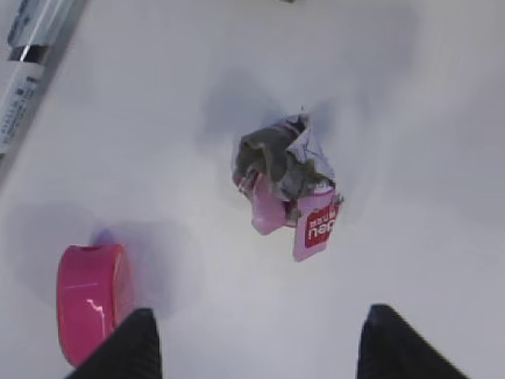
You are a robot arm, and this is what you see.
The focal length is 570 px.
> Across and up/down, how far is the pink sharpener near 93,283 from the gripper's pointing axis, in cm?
Shift 5.2 centimeters to the left and 2.7 centimeters down.
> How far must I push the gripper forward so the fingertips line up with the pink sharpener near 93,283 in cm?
It's 5.9 centimeters.
